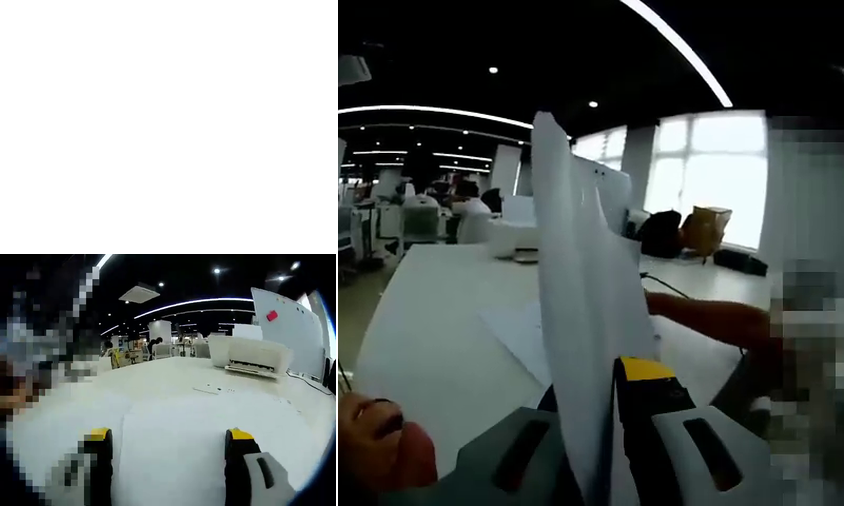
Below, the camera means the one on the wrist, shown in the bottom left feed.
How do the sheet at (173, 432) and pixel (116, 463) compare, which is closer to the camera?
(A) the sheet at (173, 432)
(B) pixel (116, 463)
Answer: (B) pixel (116, 463)
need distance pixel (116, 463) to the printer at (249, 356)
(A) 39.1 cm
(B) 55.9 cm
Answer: (B) 55.9 cm
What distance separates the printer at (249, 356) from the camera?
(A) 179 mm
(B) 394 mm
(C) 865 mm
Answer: (B) 394 mm
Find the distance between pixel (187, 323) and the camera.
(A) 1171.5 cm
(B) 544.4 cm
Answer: (B) 544.4 cm
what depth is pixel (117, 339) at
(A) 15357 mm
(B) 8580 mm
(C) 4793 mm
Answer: (C) 4793 mm
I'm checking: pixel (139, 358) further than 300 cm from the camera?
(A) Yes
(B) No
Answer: (A) Yes
